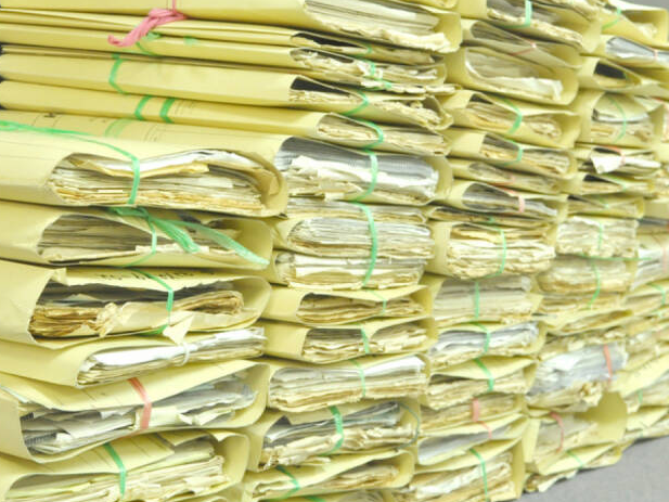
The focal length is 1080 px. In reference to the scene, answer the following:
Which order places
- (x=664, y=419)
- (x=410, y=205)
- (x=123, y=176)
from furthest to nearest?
(x=664, y=419)
(x=410, y=205)
(x=123, y=176)

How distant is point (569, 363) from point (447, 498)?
61 cm

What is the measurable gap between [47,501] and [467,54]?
1.34 metres

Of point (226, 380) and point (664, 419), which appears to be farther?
point (664, 419)

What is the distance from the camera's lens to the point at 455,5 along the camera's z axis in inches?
88.3

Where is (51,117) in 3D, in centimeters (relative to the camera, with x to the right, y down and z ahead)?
(-56, -26, 213)

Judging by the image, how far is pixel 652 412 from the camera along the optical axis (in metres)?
3.47

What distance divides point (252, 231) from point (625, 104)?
1.44 meters

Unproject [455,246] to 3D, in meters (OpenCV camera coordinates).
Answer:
(0.27, -0.01, 2.36)

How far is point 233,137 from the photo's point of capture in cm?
196

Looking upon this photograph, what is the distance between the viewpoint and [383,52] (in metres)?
2.08

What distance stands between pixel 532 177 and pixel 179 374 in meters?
1.24

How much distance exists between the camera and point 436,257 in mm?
2344

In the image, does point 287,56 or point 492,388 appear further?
point 492,388

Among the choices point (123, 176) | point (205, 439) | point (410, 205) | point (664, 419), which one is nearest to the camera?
point (123, 176)

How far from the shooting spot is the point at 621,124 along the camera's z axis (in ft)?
9.46

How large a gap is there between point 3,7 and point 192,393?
91 cm

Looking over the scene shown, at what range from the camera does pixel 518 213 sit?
2.58m

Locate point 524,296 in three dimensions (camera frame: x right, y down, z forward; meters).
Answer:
(0.47, 0.11, 2.68)

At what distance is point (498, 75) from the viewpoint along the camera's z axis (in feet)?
8.11

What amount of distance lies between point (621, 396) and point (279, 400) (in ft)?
4.98

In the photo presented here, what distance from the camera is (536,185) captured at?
8.63ft

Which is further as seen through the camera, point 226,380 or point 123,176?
point 226,380
